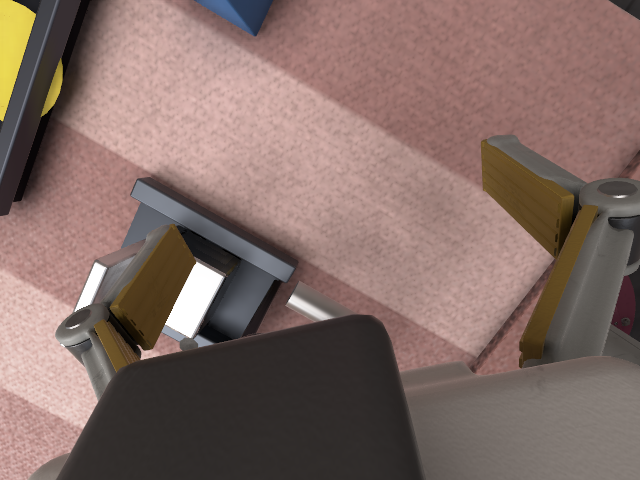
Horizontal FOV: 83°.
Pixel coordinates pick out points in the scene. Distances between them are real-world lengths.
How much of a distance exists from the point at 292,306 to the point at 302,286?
0.01 metres

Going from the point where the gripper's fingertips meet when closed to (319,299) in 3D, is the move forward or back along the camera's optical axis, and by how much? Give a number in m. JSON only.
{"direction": "forward", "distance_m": 0.027}

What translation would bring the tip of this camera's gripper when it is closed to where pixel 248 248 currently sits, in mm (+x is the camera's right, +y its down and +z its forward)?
(-56, 23, 98)

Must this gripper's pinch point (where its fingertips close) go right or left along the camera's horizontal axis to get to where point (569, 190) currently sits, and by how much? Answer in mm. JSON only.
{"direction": "right", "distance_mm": 75}

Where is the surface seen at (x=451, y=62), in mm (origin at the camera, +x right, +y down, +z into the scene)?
(90, -122, 248)

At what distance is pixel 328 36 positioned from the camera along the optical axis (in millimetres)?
250

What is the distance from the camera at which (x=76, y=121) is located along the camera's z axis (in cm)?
27.6

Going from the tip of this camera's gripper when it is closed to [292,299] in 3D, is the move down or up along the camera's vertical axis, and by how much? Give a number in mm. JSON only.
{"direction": "down", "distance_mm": 49}

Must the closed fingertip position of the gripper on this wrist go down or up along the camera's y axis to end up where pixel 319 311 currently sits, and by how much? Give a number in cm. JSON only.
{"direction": "down", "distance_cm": 5.5}

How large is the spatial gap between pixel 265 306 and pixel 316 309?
5.8 centimetres

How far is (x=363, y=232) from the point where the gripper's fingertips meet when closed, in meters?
0.11

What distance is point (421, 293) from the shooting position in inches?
11.31

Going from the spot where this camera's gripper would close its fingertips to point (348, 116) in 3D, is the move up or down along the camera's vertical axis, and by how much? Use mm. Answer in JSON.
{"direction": "up", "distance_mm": 73}

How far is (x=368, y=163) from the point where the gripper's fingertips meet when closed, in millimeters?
109

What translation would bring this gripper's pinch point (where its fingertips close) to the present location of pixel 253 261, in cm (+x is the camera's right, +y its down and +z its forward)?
(-5.3, 3.3, 10.1)

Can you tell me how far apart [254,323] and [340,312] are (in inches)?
2.17

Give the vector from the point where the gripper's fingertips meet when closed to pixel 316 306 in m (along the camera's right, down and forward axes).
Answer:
(-0.005, 0.053, 0.025)

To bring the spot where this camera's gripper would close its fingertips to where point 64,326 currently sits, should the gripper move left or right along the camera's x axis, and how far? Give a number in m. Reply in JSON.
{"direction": "left", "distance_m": 0.090}

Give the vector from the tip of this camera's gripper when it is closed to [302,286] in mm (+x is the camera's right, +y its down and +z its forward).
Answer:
(-12, 42, 28)

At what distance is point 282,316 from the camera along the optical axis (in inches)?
11.85
